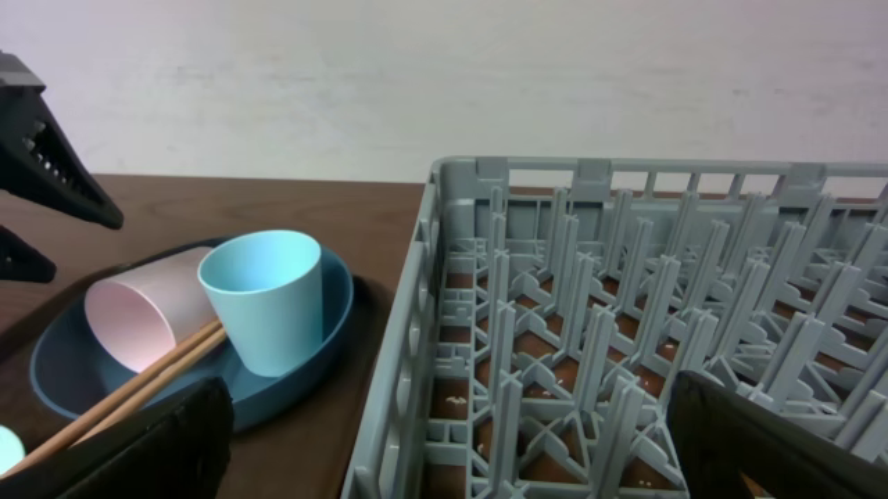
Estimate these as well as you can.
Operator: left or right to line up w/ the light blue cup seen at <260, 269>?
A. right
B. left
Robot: B
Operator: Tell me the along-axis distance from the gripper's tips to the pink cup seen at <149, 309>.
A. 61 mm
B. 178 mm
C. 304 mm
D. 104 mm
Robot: B
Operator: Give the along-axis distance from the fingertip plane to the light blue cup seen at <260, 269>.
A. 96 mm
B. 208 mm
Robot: B
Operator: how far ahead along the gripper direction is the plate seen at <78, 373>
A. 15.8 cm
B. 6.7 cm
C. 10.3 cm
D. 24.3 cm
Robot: A
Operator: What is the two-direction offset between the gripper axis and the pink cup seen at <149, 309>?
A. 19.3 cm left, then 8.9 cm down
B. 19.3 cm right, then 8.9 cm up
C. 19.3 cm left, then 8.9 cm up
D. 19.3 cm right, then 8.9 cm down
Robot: A
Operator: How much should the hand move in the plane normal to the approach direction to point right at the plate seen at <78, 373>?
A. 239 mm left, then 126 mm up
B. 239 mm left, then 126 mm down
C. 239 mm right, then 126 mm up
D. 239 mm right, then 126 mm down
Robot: B
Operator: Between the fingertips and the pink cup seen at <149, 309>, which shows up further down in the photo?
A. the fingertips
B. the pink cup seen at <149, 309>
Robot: A
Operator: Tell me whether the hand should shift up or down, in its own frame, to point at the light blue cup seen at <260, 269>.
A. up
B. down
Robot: B
